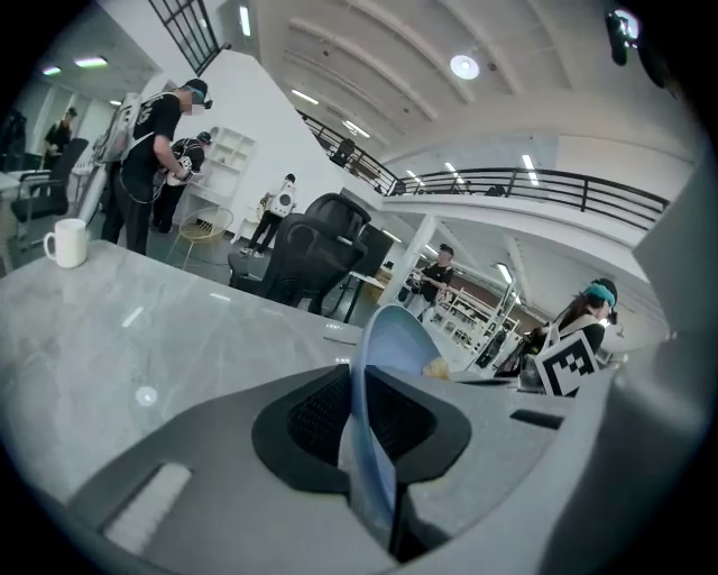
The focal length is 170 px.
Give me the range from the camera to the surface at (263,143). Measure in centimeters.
227.5 centimetres

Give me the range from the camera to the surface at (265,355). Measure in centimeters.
31.2 centimetres

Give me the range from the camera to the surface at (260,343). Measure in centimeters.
33.4 centimetres

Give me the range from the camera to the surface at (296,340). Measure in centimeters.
40.8 centimetres

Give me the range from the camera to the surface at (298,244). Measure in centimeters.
66.3 centimetres

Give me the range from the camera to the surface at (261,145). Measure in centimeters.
228.4 centimetres

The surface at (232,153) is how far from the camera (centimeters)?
211.3 centimetres

